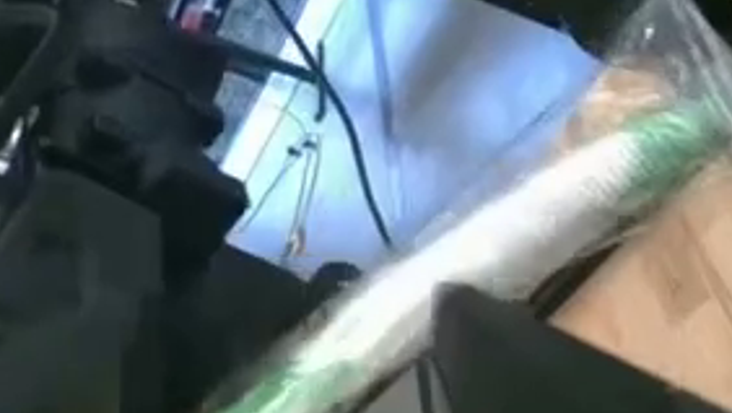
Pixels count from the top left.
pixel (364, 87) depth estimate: 4.598 meters
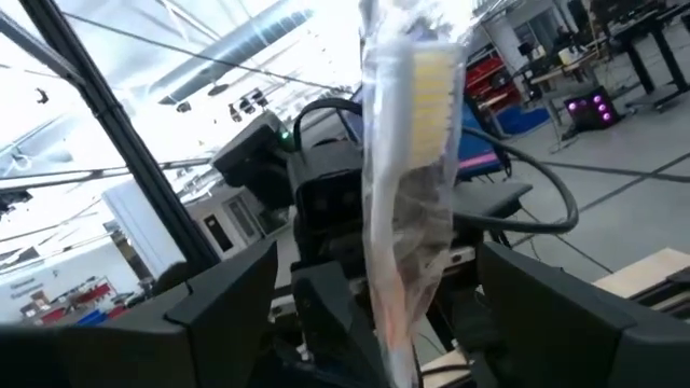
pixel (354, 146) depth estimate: 0.233 meters
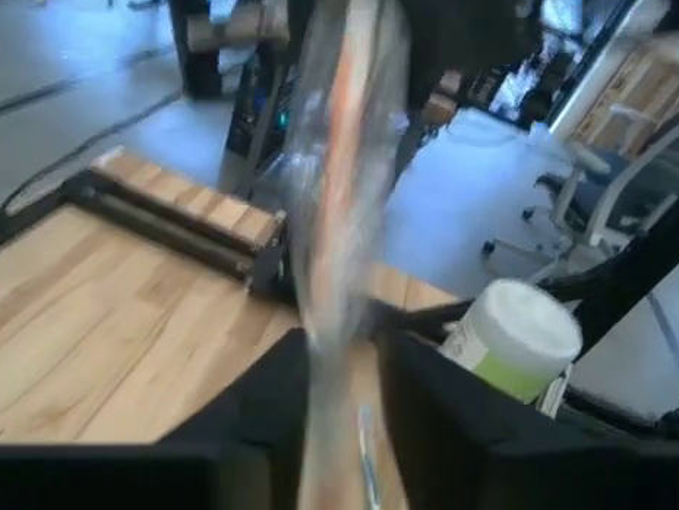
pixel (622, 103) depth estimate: 4.433 meters
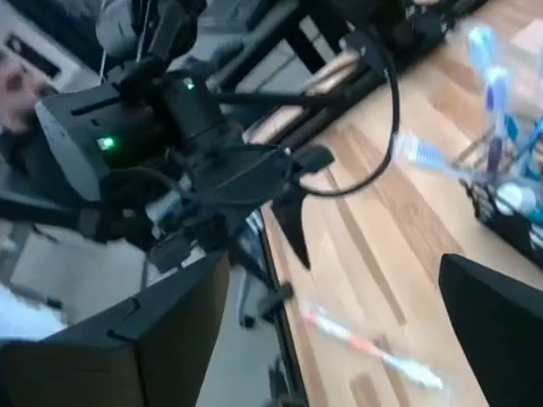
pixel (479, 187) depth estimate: 0.306 meters
